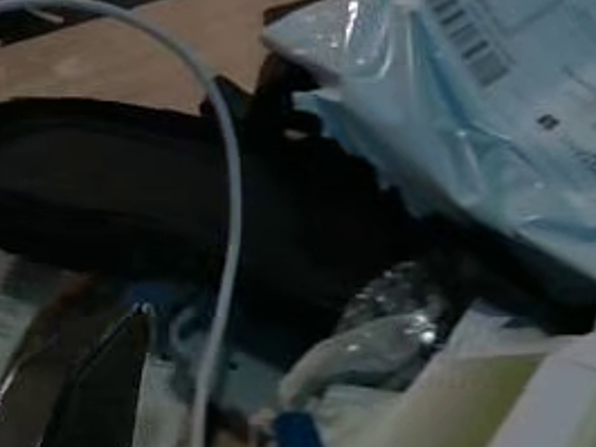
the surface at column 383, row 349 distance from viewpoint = 278 mm
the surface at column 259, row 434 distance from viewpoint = 296 mm
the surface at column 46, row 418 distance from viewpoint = 80 mm
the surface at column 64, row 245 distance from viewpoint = 324 mm
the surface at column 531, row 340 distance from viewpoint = 258 mm
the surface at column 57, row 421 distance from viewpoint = 81 mm
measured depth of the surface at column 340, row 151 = 339 mm
